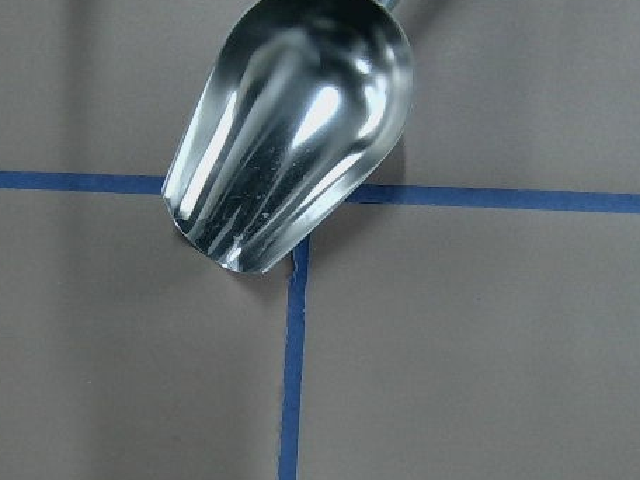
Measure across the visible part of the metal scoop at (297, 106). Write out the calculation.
Physical size ≈ 9.6 cm
Opposite edges: (213, 69), (392, 149)
Apparent size = √((392 − 213)² + (149 − 69)²) = 196 px
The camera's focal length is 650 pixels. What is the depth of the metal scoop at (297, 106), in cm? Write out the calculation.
Distance = focal length × physical size / apparent size = 650 × 9.6 / 196 = 31.8 cm
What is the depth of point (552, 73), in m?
0.336
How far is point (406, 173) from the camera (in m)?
0.343
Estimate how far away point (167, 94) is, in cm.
35.6
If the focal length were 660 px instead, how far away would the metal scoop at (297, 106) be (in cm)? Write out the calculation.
Distance = focal length × physical size / apparent size = 660 × 9.6 / 196 = 32.3 cm
